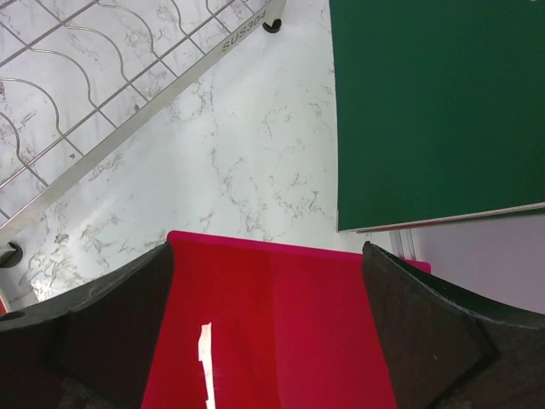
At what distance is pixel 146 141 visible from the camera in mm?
352

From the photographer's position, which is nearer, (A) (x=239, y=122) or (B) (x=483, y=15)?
(B) (x=483, y=15)

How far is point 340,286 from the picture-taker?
0.375 meters

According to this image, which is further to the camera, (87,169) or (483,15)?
(87,169)

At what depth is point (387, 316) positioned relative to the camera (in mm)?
117

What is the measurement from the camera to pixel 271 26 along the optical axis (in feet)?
1.333

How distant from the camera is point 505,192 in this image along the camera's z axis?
0.214 m

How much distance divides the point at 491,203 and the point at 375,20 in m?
0.235

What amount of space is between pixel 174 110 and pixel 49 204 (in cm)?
15.6

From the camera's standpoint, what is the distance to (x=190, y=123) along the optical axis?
36.7 centimetres

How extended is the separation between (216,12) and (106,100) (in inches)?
6.56

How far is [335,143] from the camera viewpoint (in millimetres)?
406

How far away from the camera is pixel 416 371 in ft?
0.308

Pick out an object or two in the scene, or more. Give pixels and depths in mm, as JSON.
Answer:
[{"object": "red mat", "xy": [272, 332], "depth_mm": 347}, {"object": "green binder", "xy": [434, 111], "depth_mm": 270}]

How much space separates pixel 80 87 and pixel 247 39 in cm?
19.6

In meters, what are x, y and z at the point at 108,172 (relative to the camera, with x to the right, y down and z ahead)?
(-0.166, -0.033, 0.338)

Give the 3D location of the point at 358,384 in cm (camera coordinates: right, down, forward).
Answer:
(9.5, 19.4, 35.7)

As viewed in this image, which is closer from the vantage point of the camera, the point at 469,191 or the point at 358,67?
the point at 469,191
